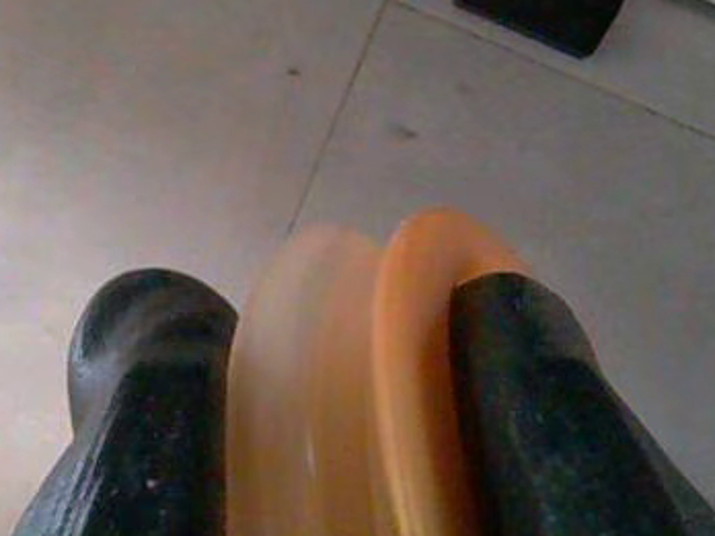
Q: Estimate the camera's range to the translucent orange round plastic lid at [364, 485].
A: ~71 mm
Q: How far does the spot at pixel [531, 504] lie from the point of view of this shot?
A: ~62 mm
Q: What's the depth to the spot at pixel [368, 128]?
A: ~676 mm
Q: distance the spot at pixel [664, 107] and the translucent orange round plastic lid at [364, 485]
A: ~683 mm
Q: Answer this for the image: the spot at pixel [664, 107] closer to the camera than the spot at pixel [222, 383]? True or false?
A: False
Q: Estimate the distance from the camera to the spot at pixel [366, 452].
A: ~72 mm
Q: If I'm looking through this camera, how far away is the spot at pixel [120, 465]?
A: ~61 mm
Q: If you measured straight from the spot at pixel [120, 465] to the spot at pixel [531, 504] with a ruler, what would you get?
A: ~30 mm
